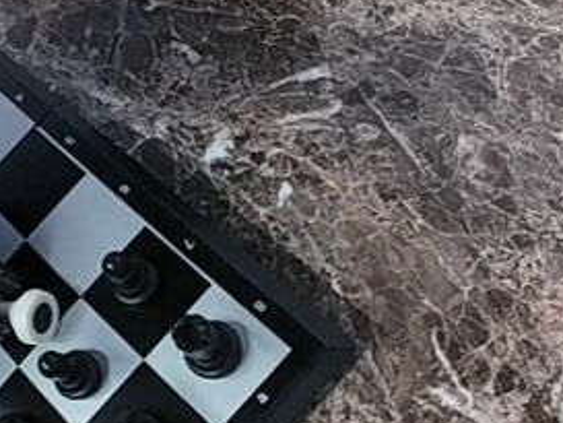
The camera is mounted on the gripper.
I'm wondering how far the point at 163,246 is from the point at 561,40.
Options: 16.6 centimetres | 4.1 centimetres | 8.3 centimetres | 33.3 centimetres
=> 16.6 centimetres
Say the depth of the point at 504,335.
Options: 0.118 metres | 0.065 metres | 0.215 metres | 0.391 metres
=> 0.215 metres
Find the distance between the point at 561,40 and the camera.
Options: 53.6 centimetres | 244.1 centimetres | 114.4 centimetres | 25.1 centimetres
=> 25.1 centimetres
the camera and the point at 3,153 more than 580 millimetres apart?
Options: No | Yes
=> No
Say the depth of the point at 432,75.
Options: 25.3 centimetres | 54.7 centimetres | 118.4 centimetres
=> 25.3 centimetres
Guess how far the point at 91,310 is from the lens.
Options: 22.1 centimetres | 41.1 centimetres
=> 22.1 centimetres
